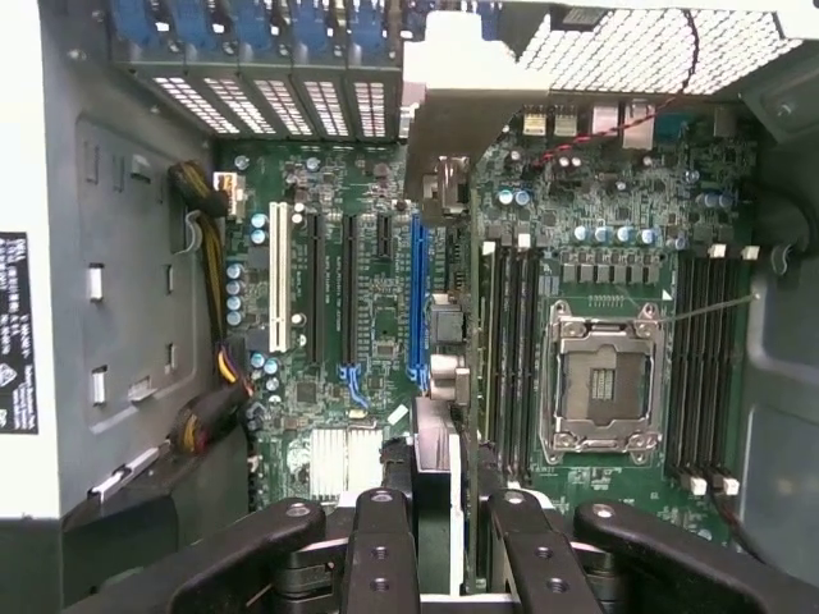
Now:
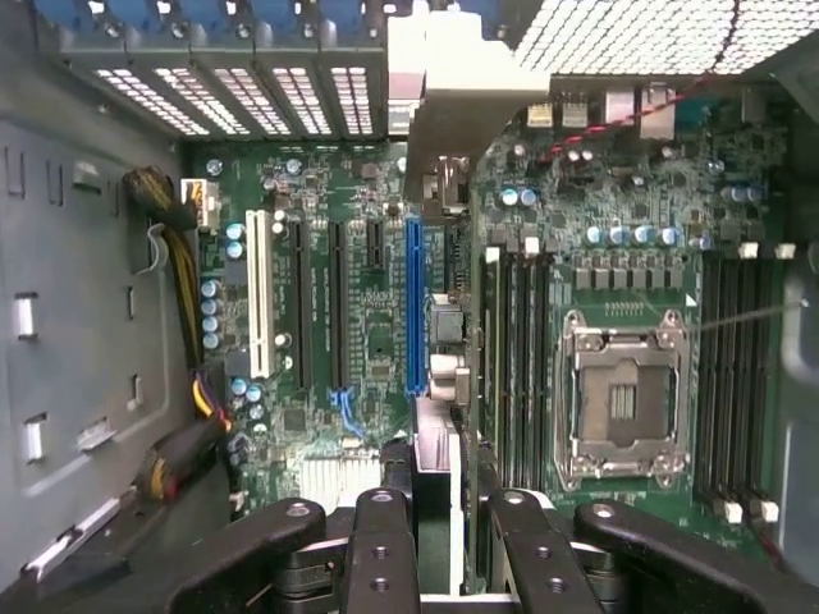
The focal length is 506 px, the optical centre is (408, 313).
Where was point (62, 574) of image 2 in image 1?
[117, 501]
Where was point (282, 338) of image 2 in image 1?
[298, 317]
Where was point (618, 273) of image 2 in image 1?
[601, 268]
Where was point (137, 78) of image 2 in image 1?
[188, 85]
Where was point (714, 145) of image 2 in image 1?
[691, 156]
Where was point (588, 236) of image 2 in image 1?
[575, 234]
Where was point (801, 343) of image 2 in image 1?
[764, 336]
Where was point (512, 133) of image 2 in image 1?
[509, 140]
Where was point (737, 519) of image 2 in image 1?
[701, 492]
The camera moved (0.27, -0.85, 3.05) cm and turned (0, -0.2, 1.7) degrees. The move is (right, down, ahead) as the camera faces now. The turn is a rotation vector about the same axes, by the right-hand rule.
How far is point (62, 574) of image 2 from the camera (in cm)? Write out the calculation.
Same point in image 1: (117, 501)
Lens distortion: small
Without the rotation = (117, 501) rotated by (0, 0.2, -1.7) degrees = (125, 509)
Disparity in y = 509 − 574 = -65 px
Pixels from centre = 509 − 313 = 196 px
Depth = (focal length × move down − pixels from centre × move ahead) ÷ disparity = (506 × (-0.85) − 196 × 3.05) ÷ (-65) = (-430.1 − 597.8) ÷ (-65) = -1027.9 ÷ (-65) = 15.8 cm
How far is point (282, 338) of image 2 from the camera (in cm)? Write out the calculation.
Same point in image 1: (298, 317)
Lens distortion: small
Without the rotation = (298, 317) rotated by (0, 0.2, -1.7) degrees = (300, 320)
Disparity in x = 300 − 282 = 18 px
Pixels from centre = 300 − 408 = -108 px
Depth = (focal length × move right − pixels from centre × move ahead) ÷ disparity = (506 × 0.27 − (-108) × 3.05) ÷ 18 = (136.62 − (-329.4)) ÷ 18 = 466.02 ÷ 18 = 25.9 cm
